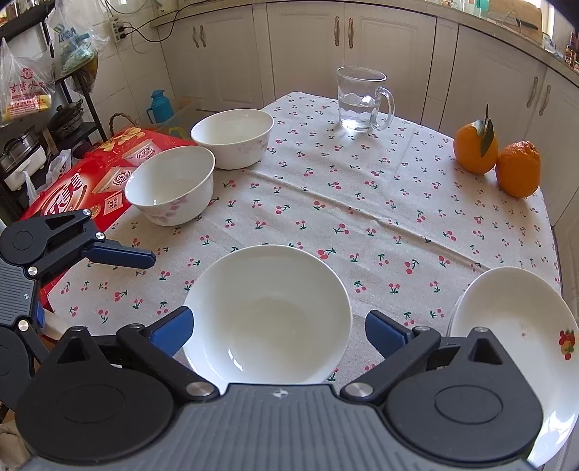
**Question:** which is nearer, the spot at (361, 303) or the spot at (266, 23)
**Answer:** spot at (361, 303)

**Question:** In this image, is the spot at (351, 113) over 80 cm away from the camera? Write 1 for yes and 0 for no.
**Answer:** 0

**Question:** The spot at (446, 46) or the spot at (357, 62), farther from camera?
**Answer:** spot at (357, 62)

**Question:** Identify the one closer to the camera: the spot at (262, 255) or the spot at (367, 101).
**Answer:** spot at (262, 255)

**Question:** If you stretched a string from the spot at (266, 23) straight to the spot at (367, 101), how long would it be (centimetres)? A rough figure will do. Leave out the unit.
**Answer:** 102

